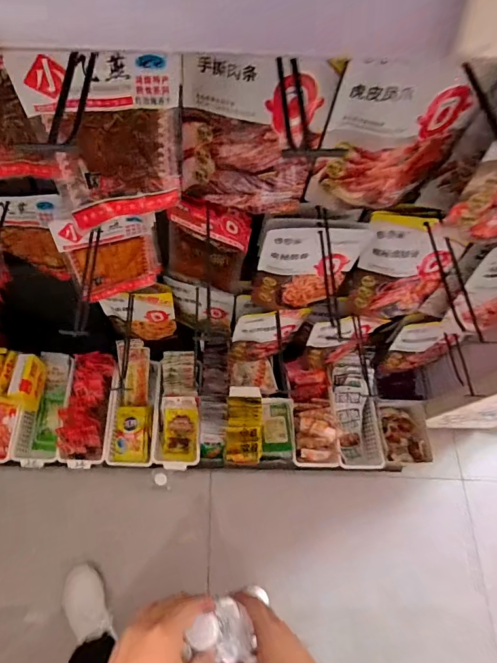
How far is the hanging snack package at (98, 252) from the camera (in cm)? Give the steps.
Edges: (55, 246), (157, 246)
Real span ≈ 19.2 cm
Apparent span = 157 − 55 = 102 px
Focal length ≈ 400 px
Distance from the camera = focal length × real span ÷ apparent span = 400 × 19.2 ÷ 102 = 75.3 cm
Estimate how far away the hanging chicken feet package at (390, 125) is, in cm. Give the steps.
Edges: (305, 198), (461, 68)
Real span ≈ 24.7 cm
Apparent span = √((461 − 305)² + (198 − 68)²) = 203 px
Distance from the camera = focal length × real span ÷ apparent span = 400 × 24.7 ÷ 203 = 48.7 cm
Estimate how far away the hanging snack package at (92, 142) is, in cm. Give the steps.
Edges: (85, 52), (85, 231)
Real span ≈ 19.7 cm
Apparent span = 231 − 52 = 179 px
Distance from the camera = focal length × real span ÷ apparent span = 400 × 19.7 ÷ 179 = 44.0 cm
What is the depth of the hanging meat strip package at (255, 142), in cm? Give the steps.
Edges: (181, 68), (342, 68)
Real span ≈ 20.1 cm
Apparent span = 342 − 181 = 161 px
Distance from the camera = focal length × real span ÷ apparent span = 400 × 20.1 ÷ 161 = 49.9 cm
